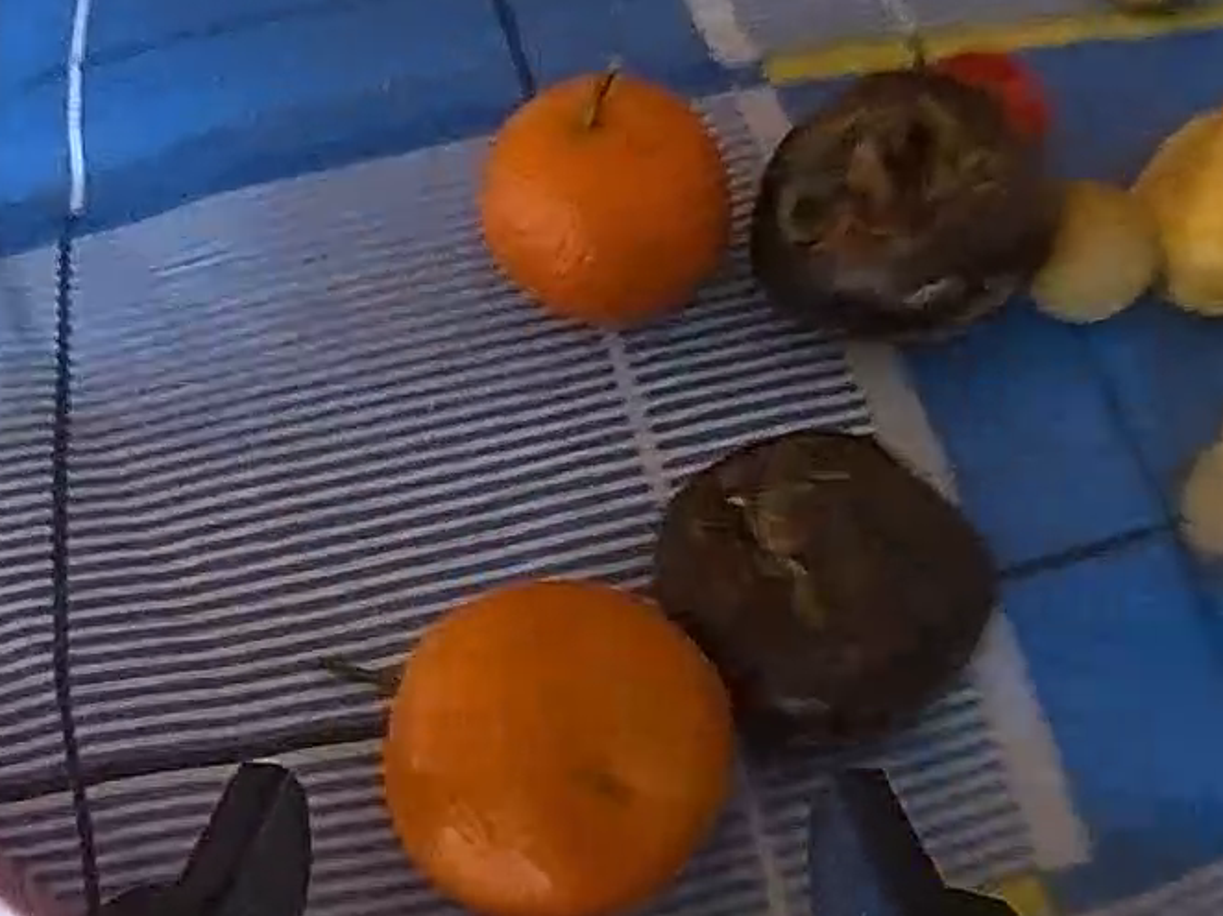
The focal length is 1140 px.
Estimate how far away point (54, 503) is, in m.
0.18
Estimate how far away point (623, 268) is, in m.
0.17
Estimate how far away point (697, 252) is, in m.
0.17
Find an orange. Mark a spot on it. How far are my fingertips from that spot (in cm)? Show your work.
Where the fingertips would meet: at (553, 787), depth ≈ 13.1 cm
Orange: at (558, 765), depth ≈ 12.1 cm
Ahead = object depth − fingertip depth = 12.1 − 13.1 = -1.0 cm
Right of the fingertips ≈ 0.1 cm
Down from the fingertips ≈ -0.5 cm
Distance = √(ahead² + right² + down²) = √((-1.0)² + 0.1² + (-0.5)²) = 1.1 cm
